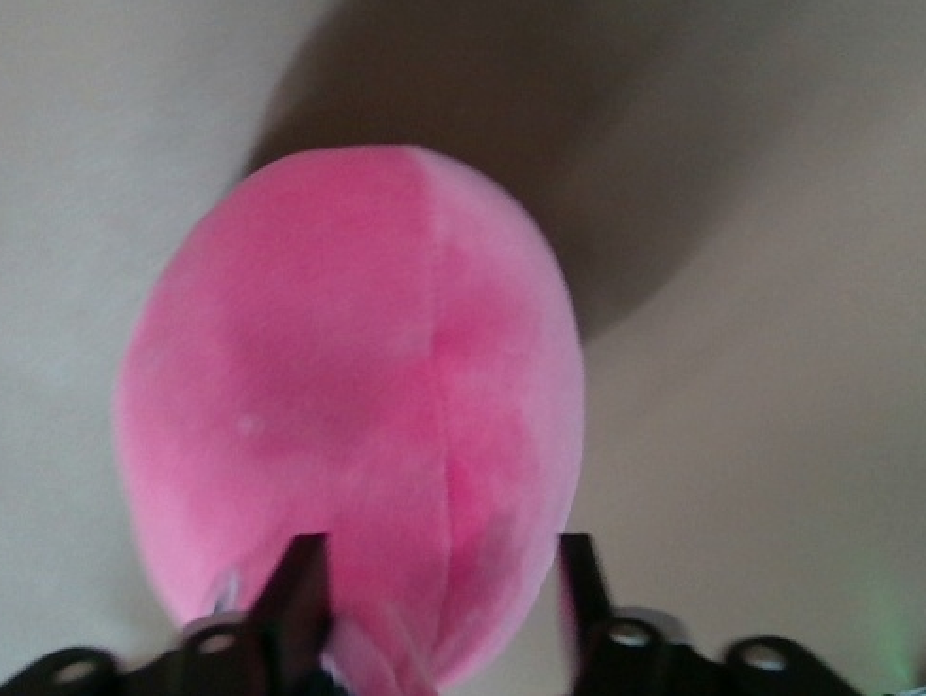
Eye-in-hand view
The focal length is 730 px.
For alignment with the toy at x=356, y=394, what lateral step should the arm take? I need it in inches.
0.8 inches to the left or so.
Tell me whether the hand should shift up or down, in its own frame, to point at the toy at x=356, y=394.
Move up.
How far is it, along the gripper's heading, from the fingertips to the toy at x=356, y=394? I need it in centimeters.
About 0.8 centimeters, forward only.
